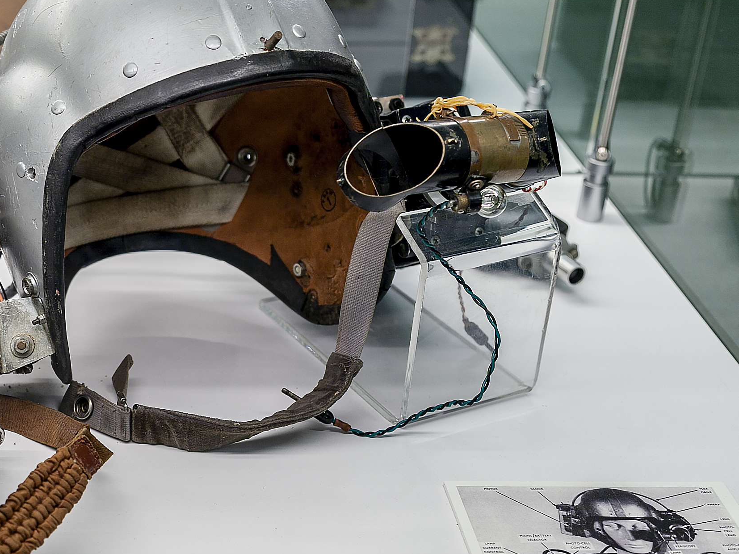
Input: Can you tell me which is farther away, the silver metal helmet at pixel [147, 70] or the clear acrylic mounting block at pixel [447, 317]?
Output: the clear acrylic mounting block
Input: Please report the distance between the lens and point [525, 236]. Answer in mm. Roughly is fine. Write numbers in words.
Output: one thousand sixty-four millimetres
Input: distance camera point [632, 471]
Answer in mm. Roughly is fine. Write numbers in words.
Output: one thousand thirty-six millimetres
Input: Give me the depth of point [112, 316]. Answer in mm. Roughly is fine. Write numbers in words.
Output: one thousand one hundred eighty millimetres
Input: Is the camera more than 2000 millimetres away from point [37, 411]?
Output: no
